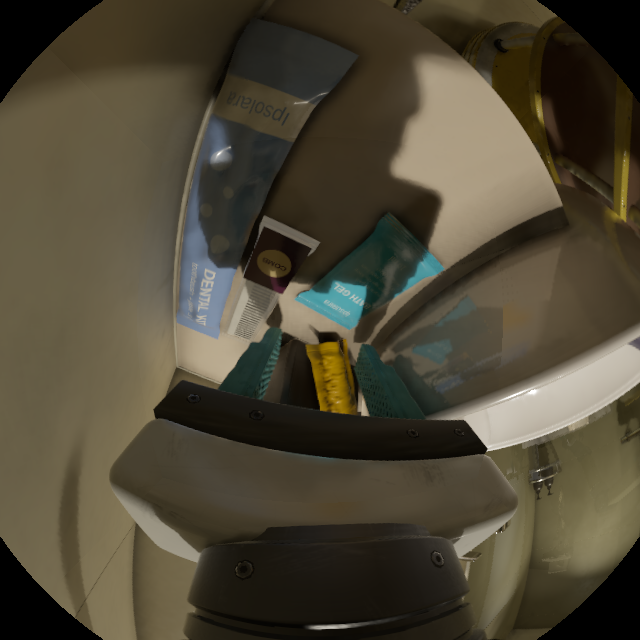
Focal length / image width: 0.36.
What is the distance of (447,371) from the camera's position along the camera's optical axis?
0.115 m

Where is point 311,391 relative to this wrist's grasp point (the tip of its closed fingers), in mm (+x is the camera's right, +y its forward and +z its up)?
(-7, 5, -36)

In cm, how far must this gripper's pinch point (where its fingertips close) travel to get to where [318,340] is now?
2.2

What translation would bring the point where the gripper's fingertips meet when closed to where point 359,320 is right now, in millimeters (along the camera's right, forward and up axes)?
(30, -11, 24)

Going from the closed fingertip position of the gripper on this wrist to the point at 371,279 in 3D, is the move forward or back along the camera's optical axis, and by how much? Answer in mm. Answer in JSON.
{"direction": "back", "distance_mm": 47}

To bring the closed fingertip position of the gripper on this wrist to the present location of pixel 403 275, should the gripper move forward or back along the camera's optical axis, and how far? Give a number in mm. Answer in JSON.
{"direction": "back", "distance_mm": 53}

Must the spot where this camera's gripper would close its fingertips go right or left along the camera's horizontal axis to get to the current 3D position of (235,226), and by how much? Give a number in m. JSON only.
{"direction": "left", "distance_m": 0.044}

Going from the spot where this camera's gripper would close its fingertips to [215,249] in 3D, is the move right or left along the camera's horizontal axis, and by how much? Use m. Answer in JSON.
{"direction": "left", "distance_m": 0.058}

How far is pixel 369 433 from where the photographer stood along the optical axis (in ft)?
0.212

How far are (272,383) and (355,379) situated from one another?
0.271 feet

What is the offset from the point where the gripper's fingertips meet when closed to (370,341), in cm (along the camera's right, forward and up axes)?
(4.4, 1.5, 0.5)

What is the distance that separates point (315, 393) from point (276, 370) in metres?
0.042

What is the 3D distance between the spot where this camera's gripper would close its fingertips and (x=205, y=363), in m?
0.187

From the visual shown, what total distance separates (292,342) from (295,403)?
5.5 cm

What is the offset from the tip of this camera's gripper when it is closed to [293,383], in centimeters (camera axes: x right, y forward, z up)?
(-2.1, -0.2, -2.7)

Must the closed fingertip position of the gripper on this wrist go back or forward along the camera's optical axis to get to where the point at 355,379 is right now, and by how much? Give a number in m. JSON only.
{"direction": "forward", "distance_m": 0.042}

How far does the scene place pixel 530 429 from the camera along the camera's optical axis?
0.297 meters

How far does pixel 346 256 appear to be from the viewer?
0.131m

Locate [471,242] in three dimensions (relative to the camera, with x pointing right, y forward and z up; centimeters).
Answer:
(8.7, 10.9, 4.5)

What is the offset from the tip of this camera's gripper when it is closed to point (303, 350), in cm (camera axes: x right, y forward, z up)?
(-1.4, 2.0, -0.3)
